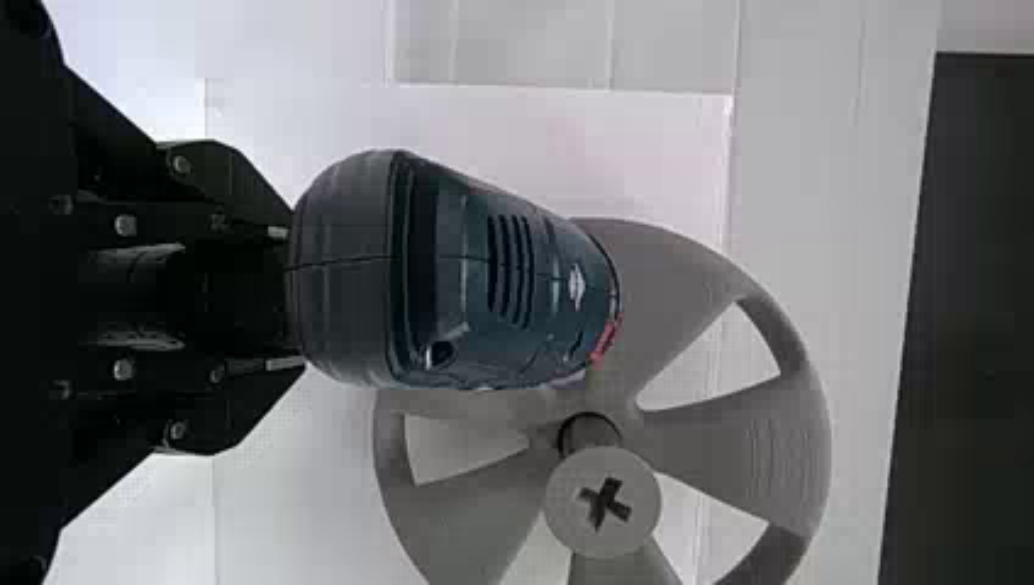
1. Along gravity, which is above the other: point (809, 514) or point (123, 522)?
Point (809, 514)
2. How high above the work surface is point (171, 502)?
1.2 in
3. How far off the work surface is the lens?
16.2 in
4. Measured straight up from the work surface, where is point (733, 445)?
4.2 in
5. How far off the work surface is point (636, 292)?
3.8 in
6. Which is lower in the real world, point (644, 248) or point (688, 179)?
Point (688, 179)
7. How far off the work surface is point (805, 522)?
4.4 in
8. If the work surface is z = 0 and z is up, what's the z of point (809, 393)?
4.4 in
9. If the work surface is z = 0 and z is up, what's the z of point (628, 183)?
0.0 in
